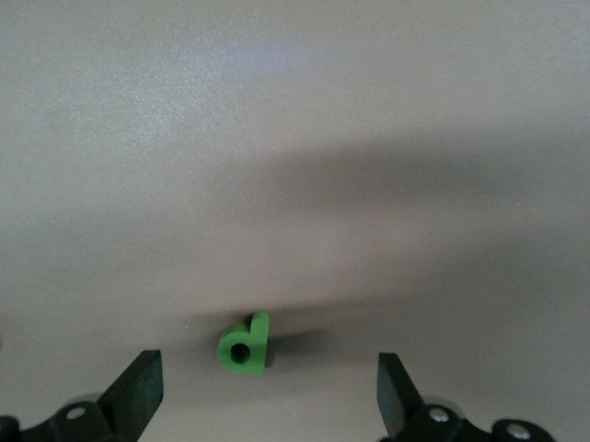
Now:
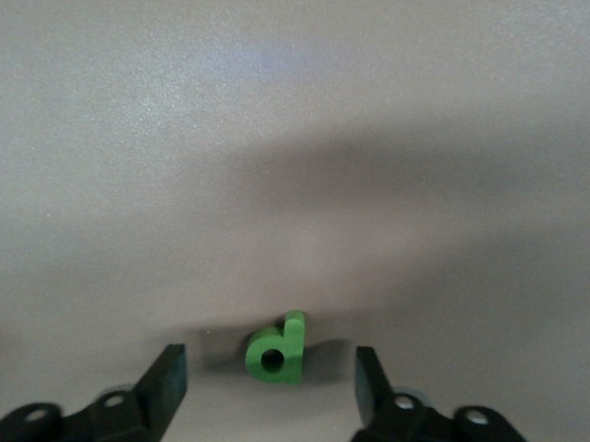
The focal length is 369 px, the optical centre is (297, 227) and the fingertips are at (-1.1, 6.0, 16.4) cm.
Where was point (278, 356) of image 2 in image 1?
[245, 349]
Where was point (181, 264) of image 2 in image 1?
[167, 266]
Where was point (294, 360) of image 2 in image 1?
[259, 354]
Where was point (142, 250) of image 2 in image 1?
[133, 254]
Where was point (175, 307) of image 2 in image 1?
[161, 303]
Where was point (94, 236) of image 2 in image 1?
[91, 241]
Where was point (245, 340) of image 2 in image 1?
[220, 332]
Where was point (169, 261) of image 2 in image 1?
[155, 264]
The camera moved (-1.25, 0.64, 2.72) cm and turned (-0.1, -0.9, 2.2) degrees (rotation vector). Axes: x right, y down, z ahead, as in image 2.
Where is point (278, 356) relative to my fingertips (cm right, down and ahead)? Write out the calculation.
Match in image 1: (245, 349)
Lens distortion: small
With the camera's turn undone = (245, 349) rotated by (0.1, 0.9, -2.2) degrees = (256, 350)
Shift in x = 256 - 278 = -22 px
Pixels from centre = 256 - 297 = -41 px
Depth = (focal length × move right - pixels from centre × move ahead) / shift = (369 × (-1.25) - (-41) × 2.72) / (-22) = (-461.25 - (-111.52)) / (-22) = -349.73 / (-22) = 15.9 cm
Right of the camera = (x - centre x) × depth / focal length = (278 - 297) × 15.9 / 369 = -0.8 cm
Down from the camera = (y - centre y) × depth / focal length = (356 - 227) × 15.9 / 369 = 5.6 cm
From the fingertips = (right, down, depth) - fingertips = (-0.8, 5.6, 15.9) - (-1.1, 6.0, 16.4) = (0.3, -0.4, -0.5) cm
Between the fingers? yes
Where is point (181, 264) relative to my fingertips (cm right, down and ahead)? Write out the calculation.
Match in image 1: (167, 266)
Lens distortion: small
With the camera's turn undone = (167, 266) rotated by (0.1, 0.9, -2.2) degrees = (175, 270)
Shift in x = 175 - 181 = -6 px, too small to triangulate
Depth ≈ 15.7 cm
Right of the camera = (x - centre x) × depth / focal length = (181 - 297) × 15.7 / 369 = -4.9 cm
Down from the camera = (y - centre y) × depth / focal length = (264 - 227) × 15.7 / 369 = 1.6 cm
From the fingertips = (right, down, depth) - fingertips = (-4.9, 1.6, 15.7) - (-1.1, 6.0, 16.4) = (-3.8, -4.4, -0.7) cm
Between the fingers? no
